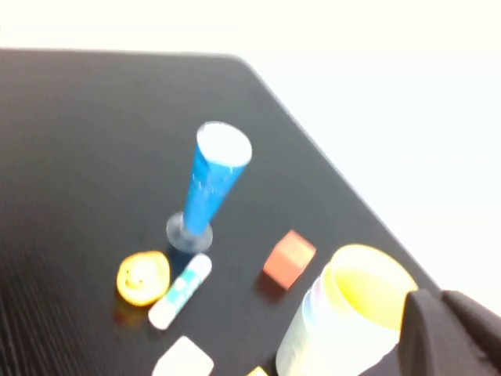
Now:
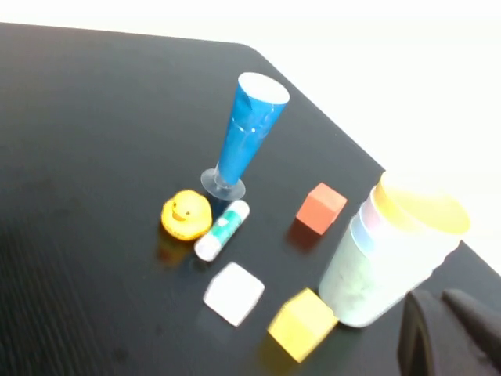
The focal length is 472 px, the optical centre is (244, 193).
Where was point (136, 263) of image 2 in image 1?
[84, 336]
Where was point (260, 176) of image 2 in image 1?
[230, 221]
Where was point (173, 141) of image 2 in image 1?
[141, 185]
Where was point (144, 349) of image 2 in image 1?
out of view
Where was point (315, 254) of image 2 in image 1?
[278, 313]
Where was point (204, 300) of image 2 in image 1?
out of view
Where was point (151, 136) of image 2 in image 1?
[118, 181]
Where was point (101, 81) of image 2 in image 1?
[72, 118]
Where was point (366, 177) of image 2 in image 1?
[345, 218]
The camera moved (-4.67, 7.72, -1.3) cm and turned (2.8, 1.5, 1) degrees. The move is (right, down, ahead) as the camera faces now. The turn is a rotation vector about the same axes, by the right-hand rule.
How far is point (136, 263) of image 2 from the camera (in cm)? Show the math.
In image 1: (84, 336)
Lens distortion: small
Without the rotation = (84, 336) rotated by (-2.8, -1.5, -1) degrees = (70, 366)
Parallax in y = 366 - 263 = 103 px
Pixels from centre = 366 - 193 = 173 px
Depth = (focal length * move down - pixels from centre * move ahead) / parallax = (472 * 7.72 - 173 * (-1.3)) / 103 = (3643.84 - (-224.9)) / 103 = 3868.74 / 103 = 37.6 cm
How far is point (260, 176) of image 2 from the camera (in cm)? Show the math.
In image 1: (230, 221)
Lens distortion: small
Without the rotation = (230, 221) rotated by (-2.8, -1.5, -1) degrees = (218, 245)
Parallax in y = 245 - 176 = 69 px
Pixels from centre = 245 - 193 = 52 px
Depth = (focal length * move down - pixels from centre * move ahead) / parallax = (472 * 7.72 - 52 * (-1.3)) / 69 = (3643.84 - (-67.6)) / 69 = 3711.44 / 69 = 53.8 cm
